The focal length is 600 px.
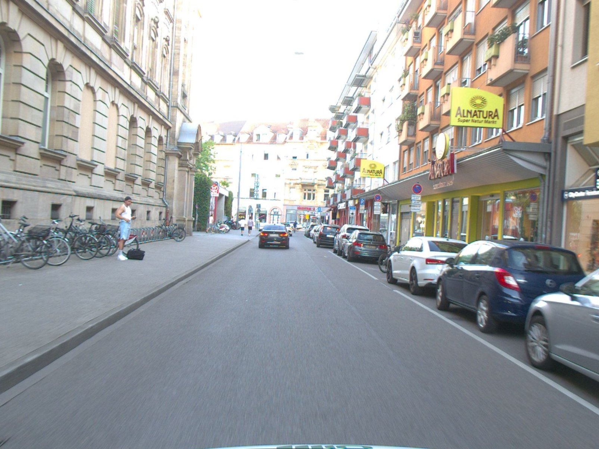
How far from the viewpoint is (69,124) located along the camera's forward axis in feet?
66.7

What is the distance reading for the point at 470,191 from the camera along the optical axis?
26.2 m

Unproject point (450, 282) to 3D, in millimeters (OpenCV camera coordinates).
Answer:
(2950, 1087, 11856)

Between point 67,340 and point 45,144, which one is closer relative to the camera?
point 67,340

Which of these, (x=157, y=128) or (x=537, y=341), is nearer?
(x=537, y=341)

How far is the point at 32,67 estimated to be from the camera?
17.1 meters

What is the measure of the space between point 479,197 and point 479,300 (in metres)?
16.5

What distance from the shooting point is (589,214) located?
17.6m

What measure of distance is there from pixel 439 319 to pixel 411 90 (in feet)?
95.2

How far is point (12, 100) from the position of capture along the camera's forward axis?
54.3 ft

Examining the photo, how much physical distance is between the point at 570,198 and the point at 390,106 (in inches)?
1252

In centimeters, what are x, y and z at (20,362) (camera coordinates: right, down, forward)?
(-267, 126, 576)

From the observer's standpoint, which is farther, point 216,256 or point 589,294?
point 216,256

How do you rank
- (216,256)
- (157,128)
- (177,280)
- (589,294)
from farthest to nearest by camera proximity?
(157,128)
(216,256)
(177,280)
(589,294)

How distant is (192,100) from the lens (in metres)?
43.1

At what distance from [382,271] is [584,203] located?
7.06 m

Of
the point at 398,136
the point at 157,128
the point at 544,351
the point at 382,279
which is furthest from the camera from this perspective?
the point at 398,136

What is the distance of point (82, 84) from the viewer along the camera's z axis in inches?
839

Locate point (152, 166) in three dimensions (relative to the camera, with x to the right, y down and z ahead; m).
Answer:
(-8.21, -3.07, 33.57)

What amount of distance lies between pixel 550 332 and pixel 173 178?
32.4 metres

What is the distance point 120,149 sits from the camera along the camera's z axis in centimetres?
2688

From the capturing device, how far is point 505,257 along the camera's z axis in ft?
31.7

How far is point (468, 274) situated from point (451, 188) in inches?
718
